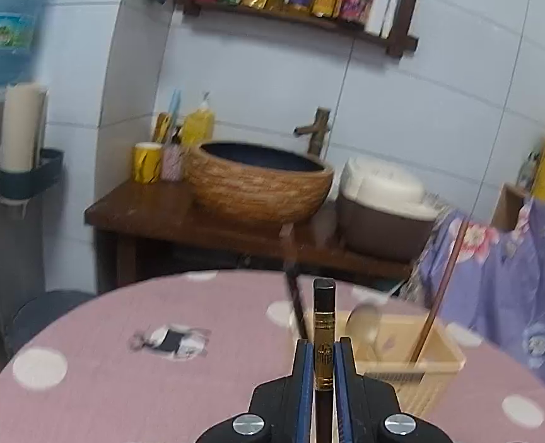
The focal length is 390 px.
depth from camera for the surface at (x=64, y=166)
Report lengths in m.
Somewhere near 0.867 meters.
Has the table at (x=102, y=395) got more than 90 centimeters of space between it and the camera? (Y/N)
N
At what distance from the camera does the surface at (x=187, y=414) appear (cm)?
Estimated at 36.9 centimeters.
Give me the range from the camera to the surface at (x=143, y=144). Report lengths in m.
Its depth is about 1.123 meters.
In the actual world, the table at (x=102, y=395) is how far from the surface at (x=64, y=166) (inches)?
Around 27.0 inches.
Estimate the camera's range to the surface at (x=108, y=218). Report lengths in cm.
Close to 84.0 centimeters.
